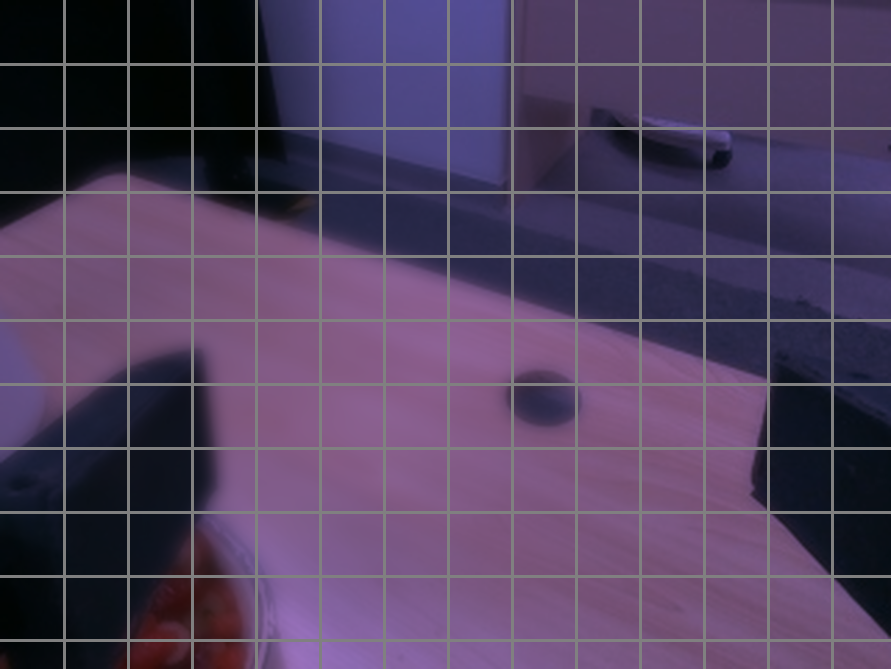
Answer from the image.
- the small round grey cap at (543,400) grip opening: 4.9 cm.
